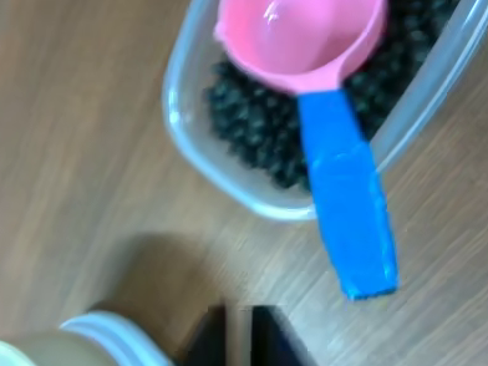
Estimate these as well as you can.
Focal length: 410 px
how far the pink scoop at pixel column 304, row 15 from gripper fingers
Measure in millimetres. Leave out the unit.
156

